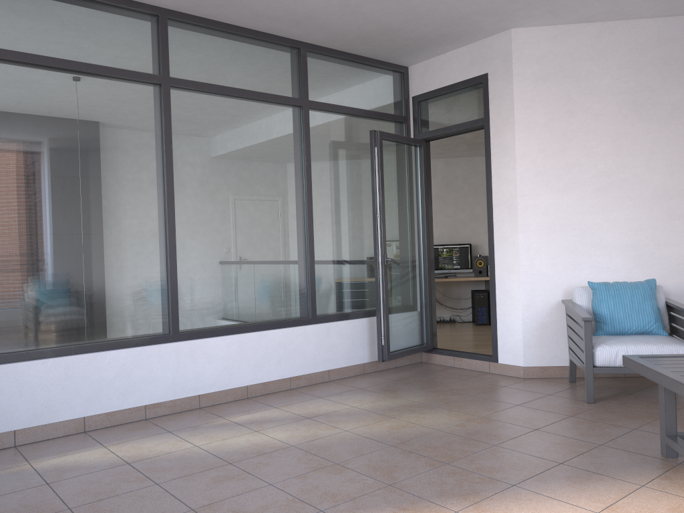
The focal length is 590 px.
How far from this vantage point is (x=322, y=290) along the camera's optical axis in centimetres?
513

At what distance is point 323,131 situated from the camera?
5172 mm

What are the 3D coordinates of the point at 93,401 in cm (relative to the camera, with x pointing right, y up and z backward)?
(-162, -94, -385)

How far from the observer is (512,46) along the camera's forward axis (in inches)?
193

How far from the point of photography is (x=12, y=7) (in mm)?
3659

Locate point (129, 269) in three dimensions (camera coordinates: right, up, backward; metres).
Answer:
(-1.47, -0.09, -4.08)

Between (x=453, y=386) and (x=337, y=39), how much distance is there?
3.03m

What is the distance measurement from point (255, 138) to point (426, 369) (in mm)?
2560

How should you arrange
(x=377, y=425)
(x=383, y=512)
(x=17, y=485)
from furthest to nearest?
(x=377, y=425)
(x=17, y=485)
(x=383, y=512)

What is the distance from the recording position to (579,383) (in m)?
4.68

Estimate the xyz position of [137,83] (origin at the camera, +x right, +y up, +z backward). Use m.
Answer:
(-1.43, 1.21, -4.14)

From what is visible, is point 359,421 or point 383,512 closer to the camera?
point 383,512

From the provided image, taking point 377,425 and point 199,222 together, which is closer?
point 377,425

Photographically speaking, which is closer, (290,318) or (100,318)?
(100,318)

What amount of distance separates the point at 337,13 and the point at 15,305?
3.02m

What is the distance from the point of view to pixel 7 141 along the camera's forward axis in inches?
143

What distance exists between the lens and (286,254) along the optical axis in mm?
4900

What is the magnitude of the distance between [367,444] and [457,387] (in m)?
1.54

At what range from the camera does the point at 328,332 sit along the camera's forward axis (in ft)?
16.7

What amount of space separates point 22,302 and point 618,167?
4494 mm

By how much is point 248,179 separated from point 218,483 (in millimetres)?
2510

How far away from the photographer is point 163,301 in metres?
4.23

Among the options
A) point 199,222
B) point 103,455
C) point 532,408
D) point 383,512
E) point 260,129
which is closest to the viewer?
point 383,512
